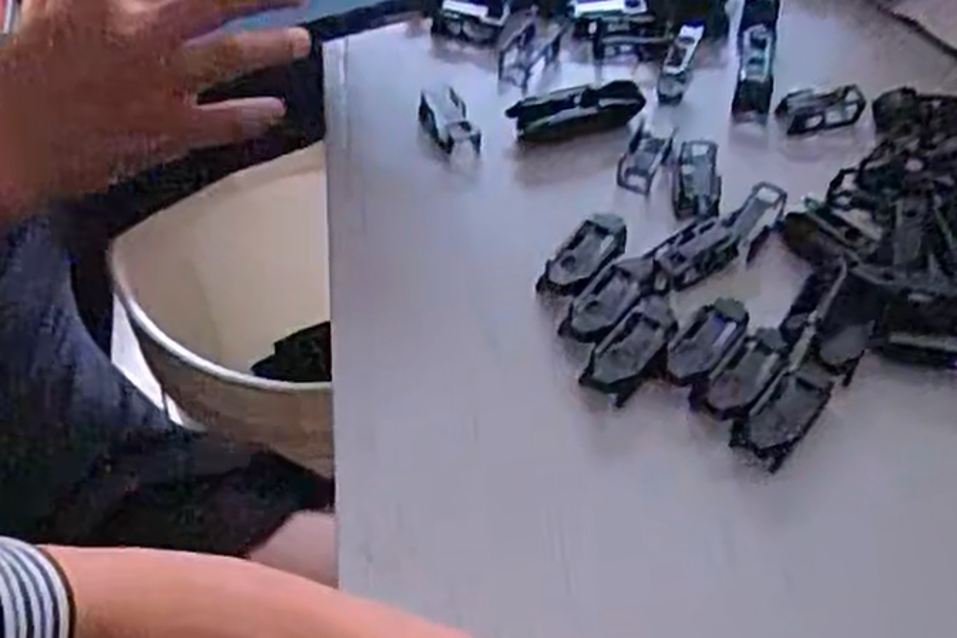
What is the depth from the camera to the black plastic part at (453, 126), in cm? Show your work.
Edges: (441, 87), (477, 154)
Physical span across the line of sight ≈ 3.8 cm
Span in the image = √((477 − 441)² + (154 − 87)²) = 76 px
Focal length ≈ 1020 px
Distance from the camera = focal length × physical span / span in the image = 1020 × 3.8 / 76 = 51.0 cm
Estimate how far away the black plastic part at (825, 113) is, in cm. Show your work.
Edges: (774, 114), (866, 104)
Physical span across the line of sight ≈ 4.6 cm
Span in the image = √((866 − 774)² + (114 − 104)²) = 93 px
Distance from the camera = focal length × physical span / span in the image = 1020 × 4.6 / 93 = 50.5 cm
